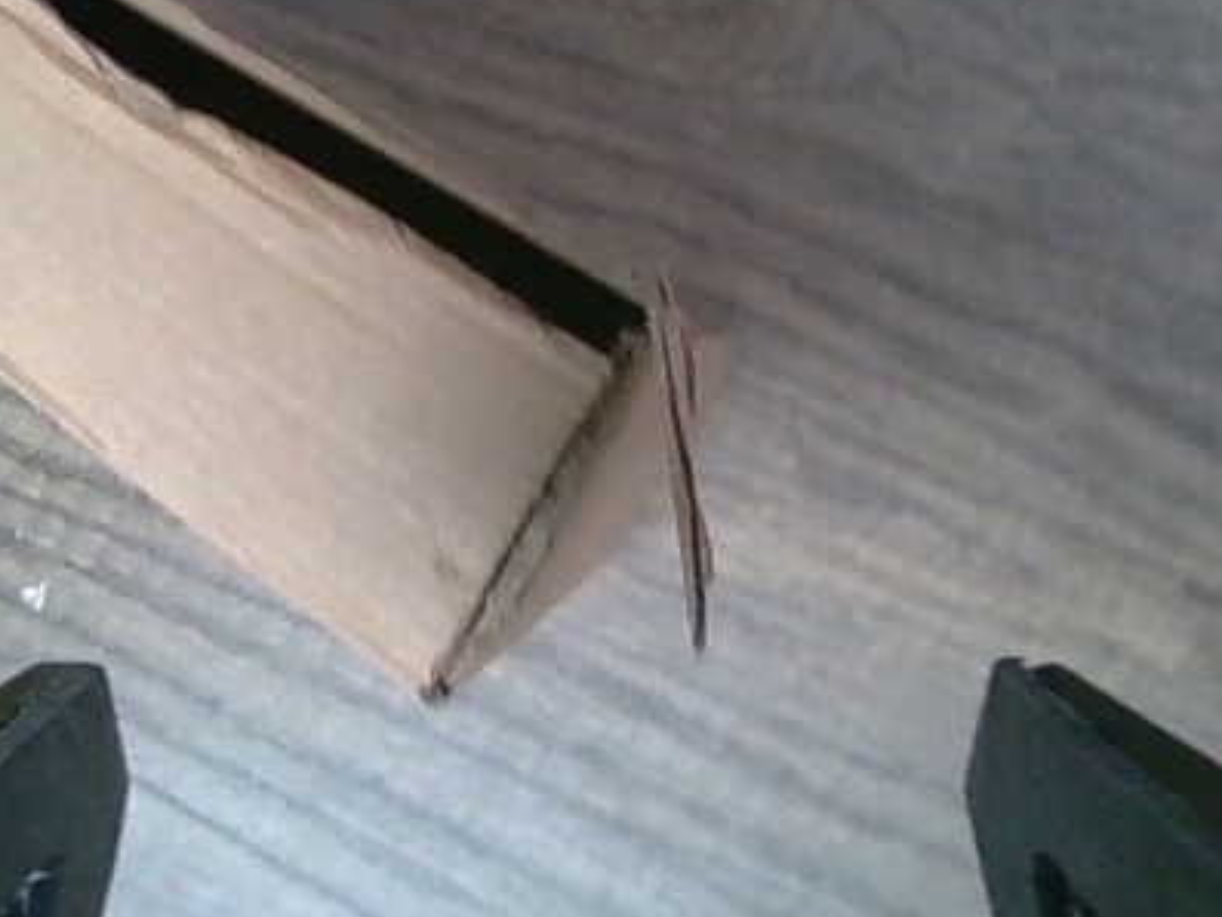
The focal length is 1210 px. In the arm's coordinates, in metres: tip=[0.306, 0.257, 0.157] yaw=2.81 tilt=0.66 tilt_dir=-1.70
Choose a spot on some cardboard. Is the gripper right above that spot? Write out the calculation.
Cardboard: pixel (386, 395)
Going straight down, the gripper lands at: (660, 626)
Error right in the image: about -0.027 m
Error up in the image: about 0.033 m
Image right, in the arm's axes = (cos(yaw), sin(yaw)) = (cos(2.81), sin(2.81)) = (-0.946, 0.326)
Image up, in the arm's axes = (-sin(yaw), cos(yaw)) = (-0.326, -0.946)
Move = error right * image right + error up * image up = -0.027 * (-0.946, 0.326) + 0.033 * (-0.326, -0.946) = (0.015, -0.040) m
New position = tip + move = (0.306, 0.257) + (0.015, -0.040) = (0.321, 0.217) m
Length of the move = sqrt(0.015^2 + (-0.040)^2) = 0.043 m
Lined up (within 0.02 m)? 0.043 >= 0.02, so no
